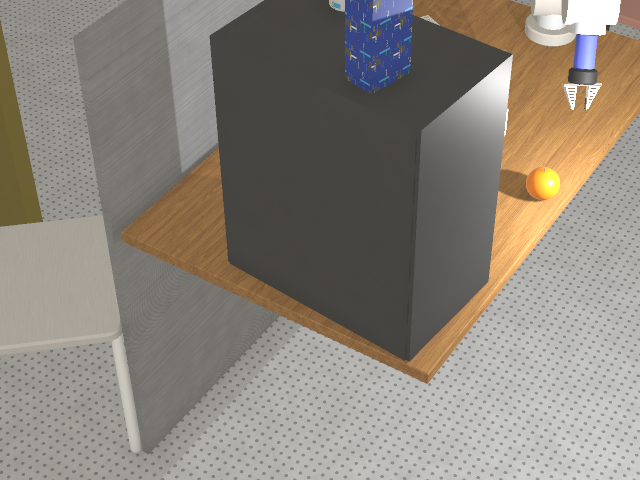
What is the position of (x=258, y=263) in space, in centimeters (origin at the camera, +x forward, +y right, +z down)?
(258.5, -12.7, 4.8)

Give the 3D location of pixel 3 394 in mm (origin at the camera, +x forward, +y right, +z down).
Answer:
(3409, -860, 420)

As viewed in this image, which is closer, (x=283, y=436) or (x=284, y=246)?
(x=284, y=246)

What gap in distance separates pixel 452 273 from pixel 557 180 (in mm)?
469

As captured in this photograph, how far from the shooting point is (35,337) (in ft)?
9.62

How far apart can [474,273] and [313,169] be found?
439 millimetres

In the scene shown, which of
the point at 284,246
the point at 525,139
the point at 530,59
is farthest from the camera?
the point at 530,59

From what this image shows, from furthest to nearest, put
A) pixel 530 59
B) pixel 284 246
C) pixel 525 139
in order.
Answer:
1. pixel 530 59
2. pixel 525 139
3. pixel 284 246

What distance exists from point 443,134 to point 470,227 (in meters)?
0.32

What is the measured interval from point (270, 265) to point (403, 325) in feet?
1.09

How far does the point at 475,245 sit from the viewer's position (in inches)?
97.00

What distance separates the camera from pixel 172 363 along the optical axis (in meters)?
3.18

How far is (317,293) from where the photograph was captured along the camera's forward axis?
250.8 cm

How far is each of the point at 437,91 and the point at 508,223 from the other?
666 millimetres

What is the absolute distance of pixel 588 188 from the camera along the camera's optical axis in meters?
4.03

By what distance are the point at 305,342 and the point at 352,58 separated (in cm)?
153.1

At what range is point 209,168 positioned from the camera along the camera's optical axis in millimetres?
2895

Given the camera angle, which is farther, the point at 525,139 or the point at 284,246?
the point at 525,139

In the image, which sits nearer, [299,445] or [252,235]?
[252,235]

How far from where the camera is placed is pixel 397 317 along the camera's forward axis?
2381 millimetres

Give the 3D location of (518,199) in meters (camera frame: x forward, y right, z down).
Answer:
(2.800, 0.443, -0.090)

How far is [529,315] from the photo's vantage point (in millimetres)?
3608

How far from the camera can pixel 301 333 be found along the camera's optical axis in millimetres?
3566
